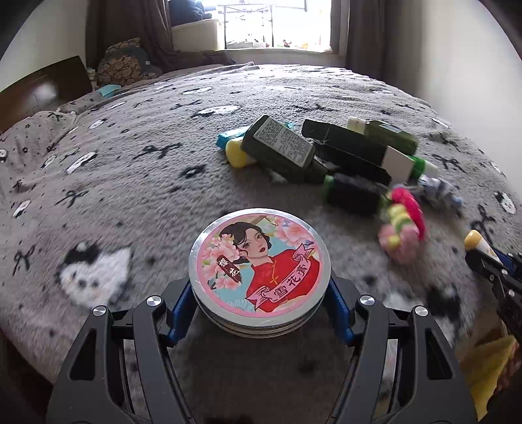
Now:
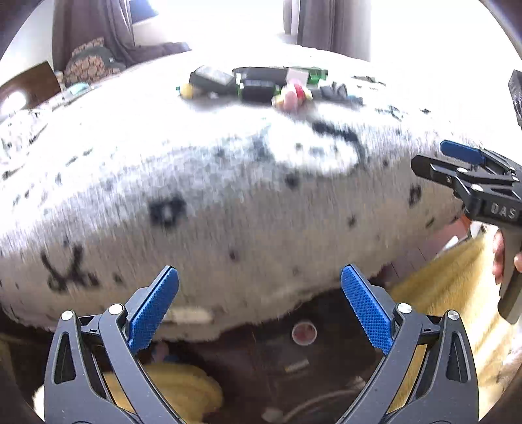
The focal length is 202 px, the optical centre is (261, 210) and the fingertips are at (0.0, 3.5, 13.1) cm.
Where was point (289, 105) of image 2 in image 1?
[408, 255]
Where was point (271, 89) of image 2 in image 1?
[373, 198]
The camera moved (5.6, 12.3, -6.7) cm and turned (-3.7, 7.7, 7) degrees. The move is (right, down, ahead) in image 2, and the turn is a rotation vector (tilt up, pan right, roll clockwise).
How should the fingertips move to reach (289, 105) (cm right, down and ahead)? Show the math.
Match in image 1: (408, 255)
Lens distortion: too large to triangulate
Depth ≈ 19.3 cm
Right of the camera ≈ 3.0 cm
Down from the camera ≈ -11.1 cm
From the fingertips = (right, down, depth) - fingertips = (3.0, -11.1, 19.3) - (0.0, 3.5, 13.1) = (3.0, -14.6, 6.2) cm
Would the fingertips close on that exact spot? no
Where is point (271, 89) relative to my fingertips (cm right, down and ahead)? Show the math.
Match in image 1: (373, 198)
Lens distortion: too large to triangulate
Depth ≈ 21.9 cm
Right of the camera ≈ 1.3 cm
Down from the camera ≈ -15.0 cm
From the fingertips = (right, down, depth) - fingertips = (1.3, -15.0, 21.9) - (0.0, 3.5, 13.1) = (1.3, -18.5, 8.8) cm
Would the fingertips close on that exact spot? no
